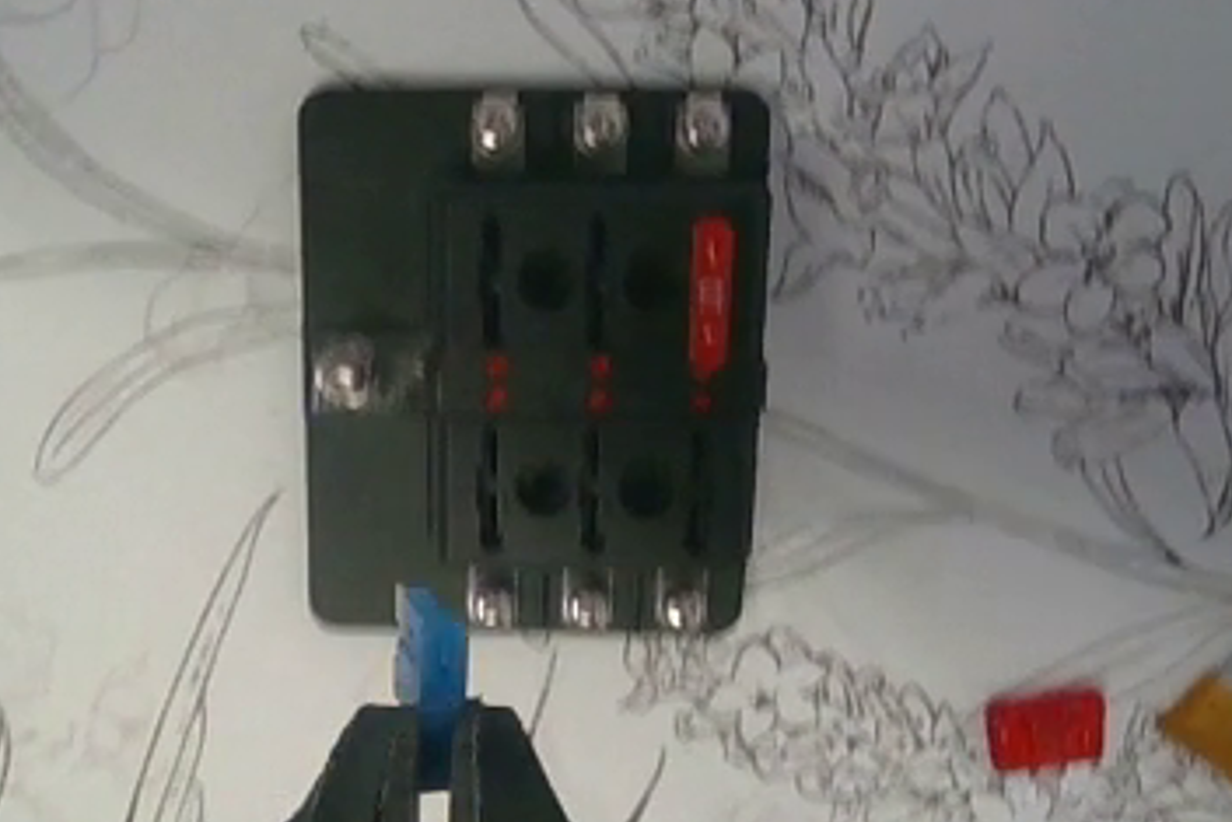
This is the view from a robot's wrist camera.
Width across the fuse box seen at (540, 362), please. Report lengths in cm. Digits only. 7.1
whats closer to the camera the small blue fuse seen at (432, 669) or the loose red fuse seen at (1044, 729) small blue fuse
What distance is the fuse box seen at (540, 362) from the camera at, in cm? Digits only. 19.8
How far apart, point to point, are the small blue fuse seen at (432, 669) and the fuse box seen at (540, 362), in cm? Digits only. 7.4
